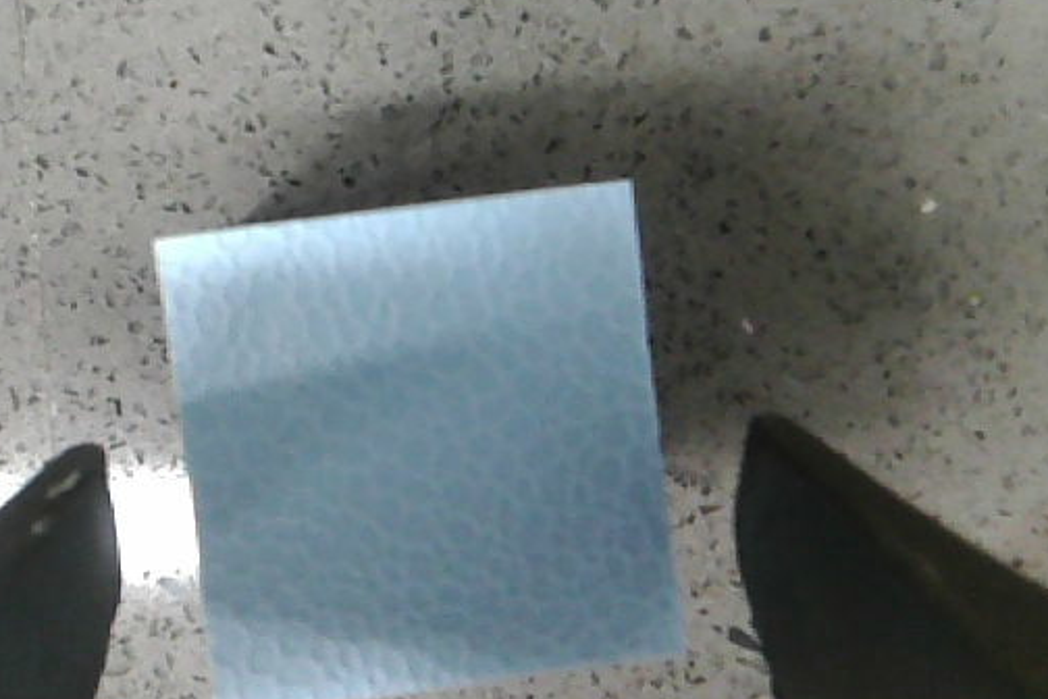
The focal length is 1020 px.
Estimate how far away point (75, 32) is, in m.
0.185
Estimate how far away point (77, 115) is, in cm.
18.5
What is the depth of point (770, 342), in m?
0.191
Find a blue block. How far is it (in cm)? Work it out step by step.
Location: (414, 387)
Opposite edges: (392, 208), (454, 684)
Size in the image = sqrt((454 - 392)^2 + (684 - 208)^2) = 480 px
Physical size: about 6.0 cm
Distance = focal length * physical size / size in the image = 1020 * 6.0 / 480 = 12.8 cm
